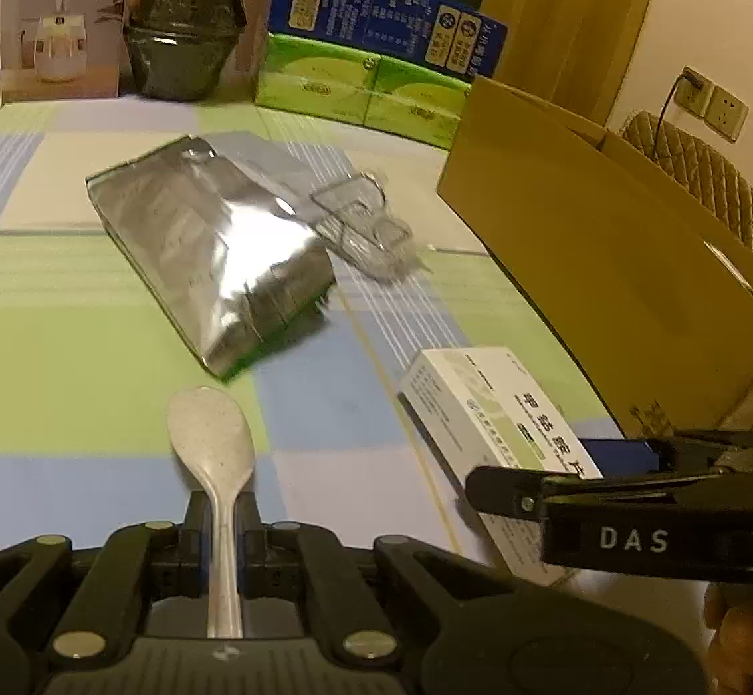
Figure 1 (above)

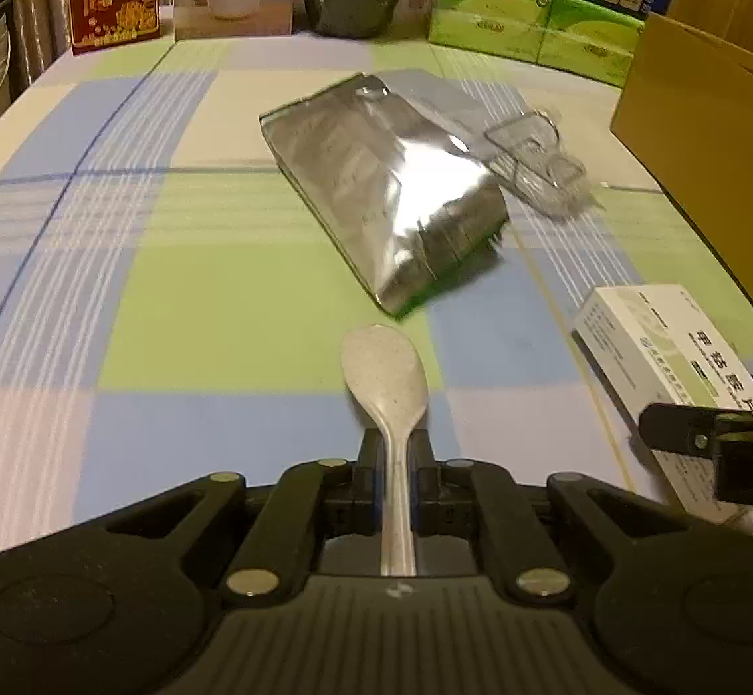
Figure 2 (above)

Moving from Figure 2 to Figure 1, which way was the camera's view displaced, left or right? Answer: right
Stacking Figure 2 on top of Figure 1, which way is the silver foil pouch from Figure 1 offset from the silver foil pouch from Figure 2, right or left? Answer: left
